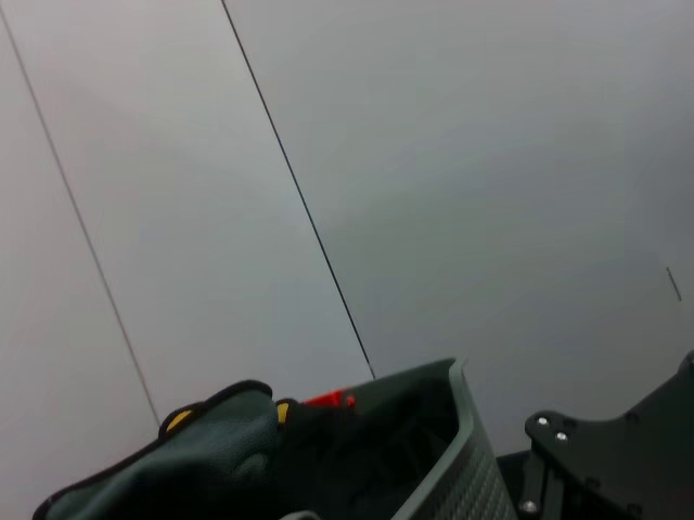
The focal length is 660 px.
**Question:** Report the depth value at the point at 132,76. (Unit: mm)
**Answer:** It's roughly 677 mm from the lens.

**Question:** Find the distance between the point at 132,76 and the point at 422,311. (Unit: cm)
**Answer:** It comes to 43 cm.

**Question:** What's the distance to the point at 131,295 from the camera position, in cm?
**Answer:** The point at 131,295 sits about 57 cm away.

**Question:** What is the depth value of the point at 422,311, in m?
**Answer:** Looks like 0.84 m.

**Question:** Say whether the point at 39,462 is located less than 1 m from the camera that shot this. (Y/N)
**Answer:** Y

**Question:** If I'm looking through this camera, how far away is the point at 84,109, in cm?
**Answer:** Roughly 60 cm from the viewpoint.

